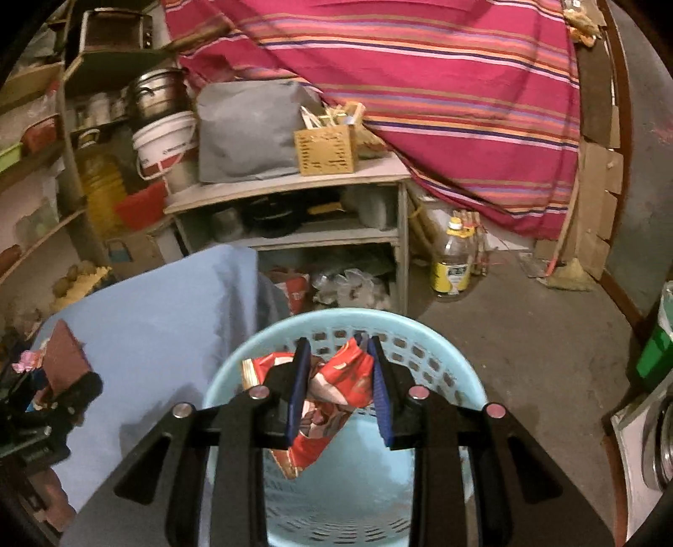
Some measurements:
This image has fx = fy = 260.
Q1. what is distance of the striped red cloth at (x=421, y=105) to the camera
Answer in cm.
A1. 75 cm

Q2. what is distance of the crumpled red snack wrapper at (x=332, y=404) to the camera
Answer in cm.
A2. 10 cm

Q3. what is distance of the yellow-labelled bottle at (x=452, y=265) to the camera
Answer in cm.
A3. 88 cm

Q4. what is distance of pixel (x=351, y=303) to the camera
Answer in cm.
A4. 94 cm

Q5. what is distance of pixel (x=254, y=270) to the camera
Answer in cm.
A5. 47 cm

Q6. what is distance of the light blue basket at (x=425, y=337) to the camera
Answer in cm.
A6. 24 cm

Q7. Depth of pixel (x=184, y=385) from the viewer, in cm?
A7. 24 cm

Q8. please estimate depth for the blue table at (x=168, y=320)
Answer in cm.
A8. 33 cm

